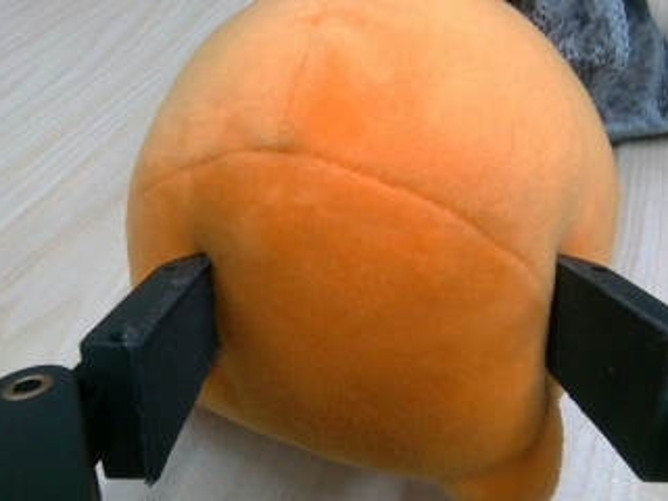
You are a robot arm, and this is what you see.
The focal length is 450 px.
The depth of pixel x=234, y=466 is 131mm.
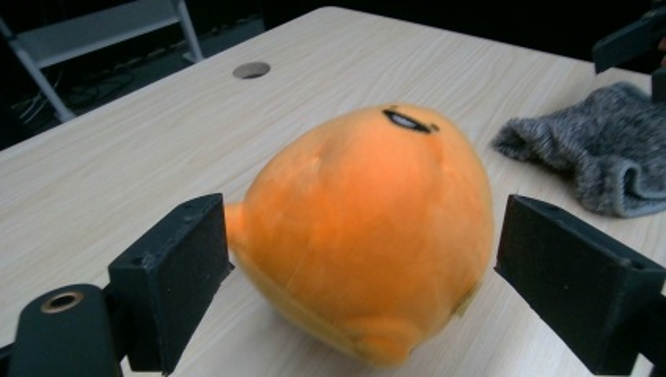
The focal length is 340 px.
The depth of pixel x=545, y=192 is 268mm.
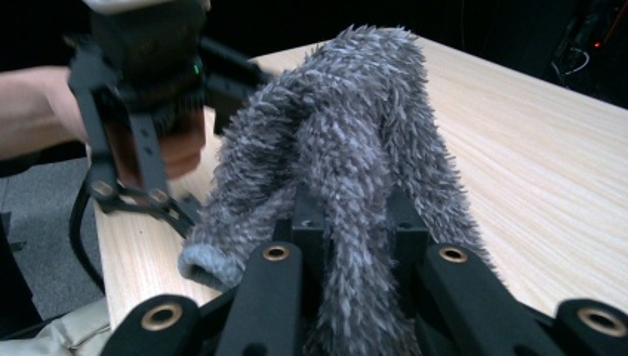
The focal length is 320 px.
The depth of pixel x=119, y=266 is 247mm.
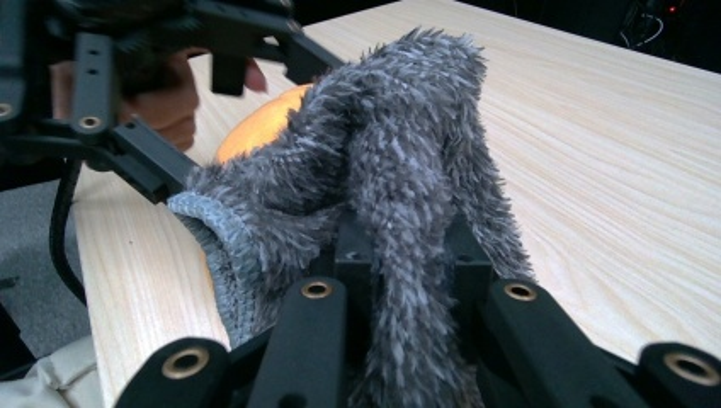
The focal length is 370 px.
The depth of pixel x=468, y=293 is 76mm.
